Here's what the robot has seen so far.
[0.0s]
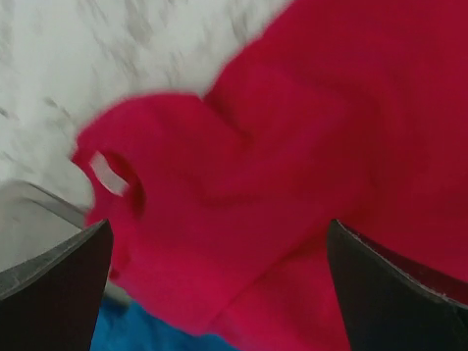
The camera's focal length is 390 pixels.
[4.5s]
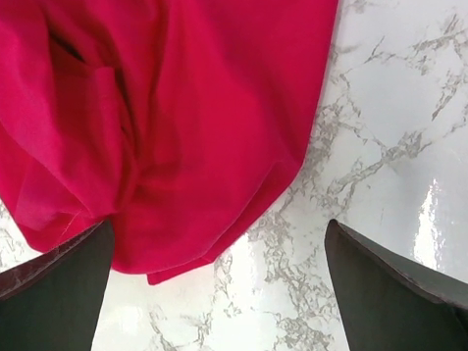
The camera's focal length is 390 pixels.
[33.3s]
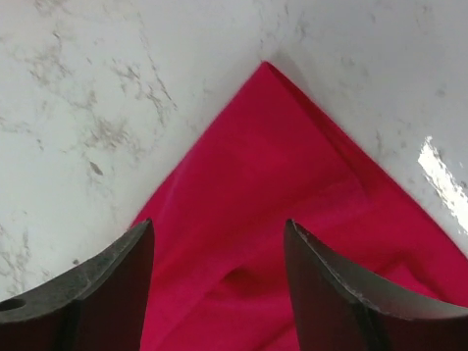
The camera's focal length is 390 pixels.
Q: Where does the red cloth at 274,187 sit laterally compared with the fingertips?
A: 0.032 meters right
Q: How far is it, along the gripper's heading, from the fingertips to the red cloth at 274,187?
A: 0.059 meters
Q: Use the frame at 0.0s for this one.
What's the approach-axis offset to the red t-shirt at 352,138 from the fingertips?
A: 0.123 meters
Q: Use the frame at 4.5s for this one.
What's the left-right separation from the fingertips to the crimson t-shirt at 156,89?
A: 0.040 meters left
